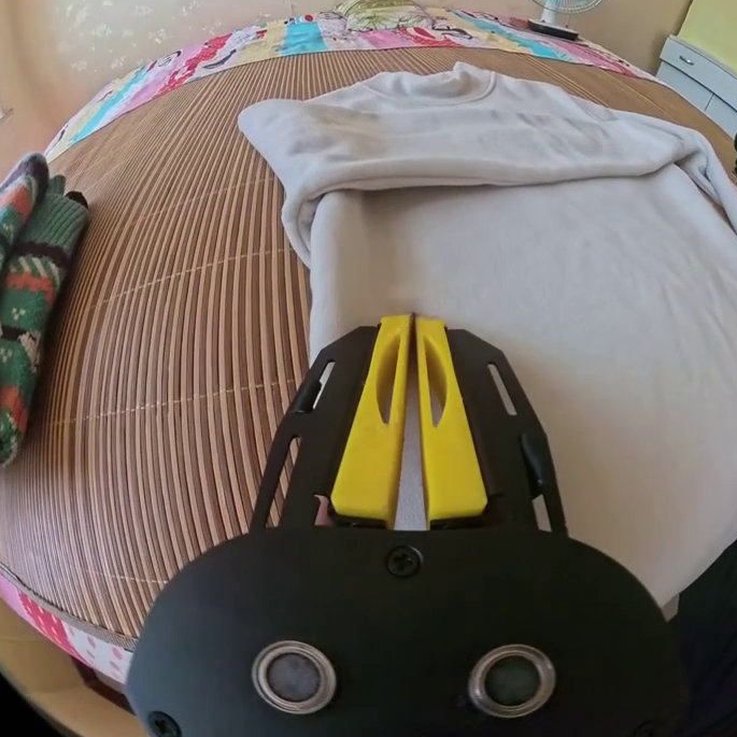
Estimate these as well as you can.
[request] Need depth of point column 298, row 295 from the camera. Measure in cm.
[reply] approx. 17.7 cm
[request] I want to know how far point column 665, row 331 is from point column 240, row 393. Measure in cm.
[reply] approx. 27.3 cm
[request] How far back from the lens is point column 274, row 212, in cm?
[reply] approx. 20.8 cm
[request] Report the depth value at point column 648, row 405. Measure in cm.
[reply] approx. 12.9 cm
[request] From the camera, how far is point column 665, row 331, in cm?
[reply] approx. 14.2 cm
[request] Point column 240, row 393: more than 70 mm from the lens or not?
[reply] yes
